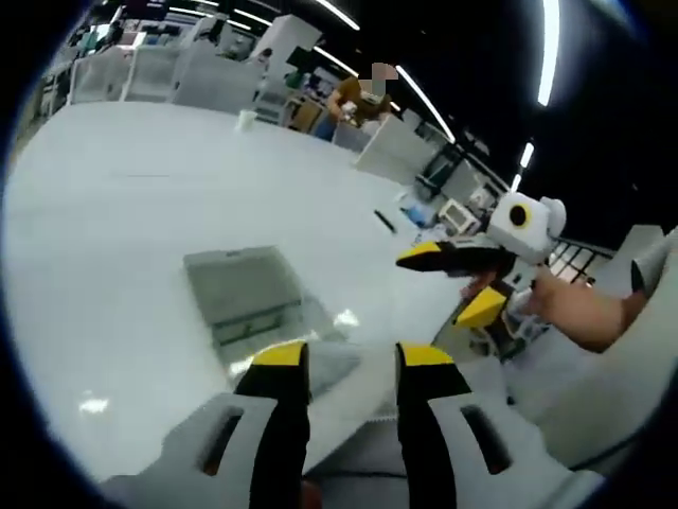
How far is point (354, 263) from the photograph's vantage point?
520 millimetres

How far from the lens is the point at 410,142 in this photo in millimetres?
1311

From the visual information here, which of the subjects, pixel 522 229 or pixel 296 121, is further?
pixel 296 121

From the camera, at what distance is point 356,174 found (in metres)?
1.12

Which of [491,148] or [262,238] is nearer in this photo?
[262,238]

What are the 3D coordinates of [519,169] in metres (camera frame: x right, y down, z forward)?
(4.101, -1.863, 4.016)

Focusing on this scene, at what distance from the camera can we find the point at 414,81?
389.2 cm

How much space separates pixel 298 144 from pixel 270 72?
127.77 inches

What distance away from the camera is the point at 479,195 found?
5.21 m

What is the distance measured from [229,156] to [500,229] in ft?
2.18

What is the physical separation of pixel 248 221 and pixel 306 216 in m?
0.17

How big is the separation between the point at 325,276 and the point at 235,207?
236 mm

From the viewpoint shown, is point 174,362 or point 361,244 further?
point 361,244

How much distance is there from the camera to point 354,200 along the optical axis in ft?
2.66

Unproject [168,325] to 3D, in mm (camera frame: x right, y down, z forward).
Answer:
(-219, 95, 196)

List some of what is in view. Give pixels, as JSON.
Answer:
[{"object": "clear plastic box", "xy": [245, 298]}]

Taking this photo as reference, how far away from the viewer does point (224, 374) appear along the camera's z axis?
0.661 feet

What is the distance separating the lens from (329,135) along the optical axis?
146.0 cm
